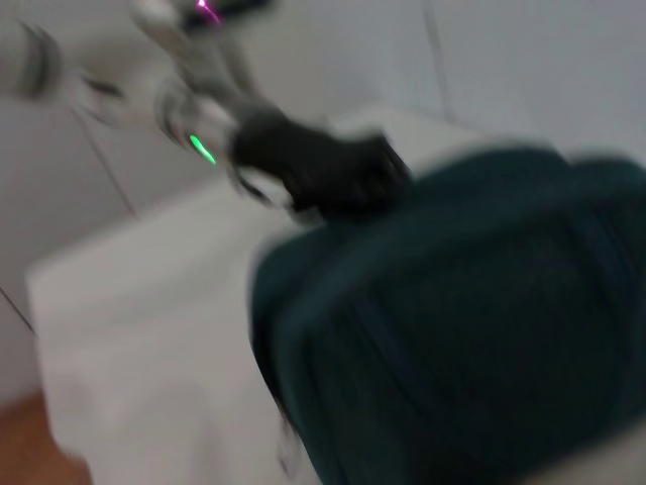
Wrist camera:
| the spot at [286, 63] distance from viewpoint (metres) | 1.08 |
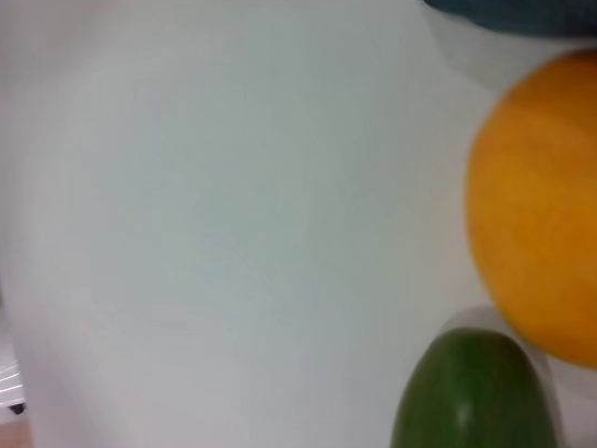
| the spot at [508, 374] distance from viewpoint (metres) | 0.17 |
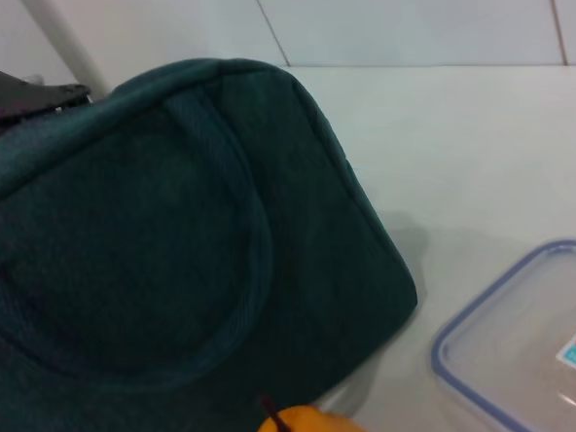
| the spot at [104, 40] distance from viewpoint (metres) | 1.02 |
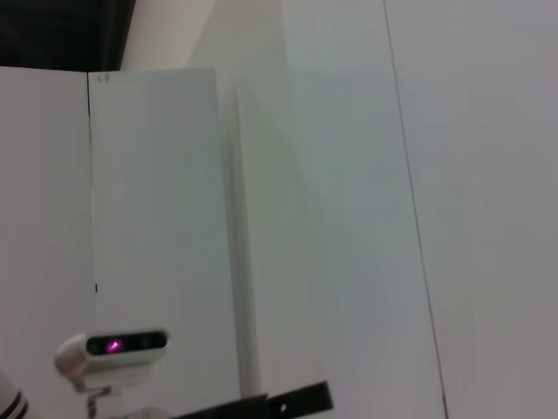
| the spot at [392, 373] distance from viewpoint (metres) | 0.76 |
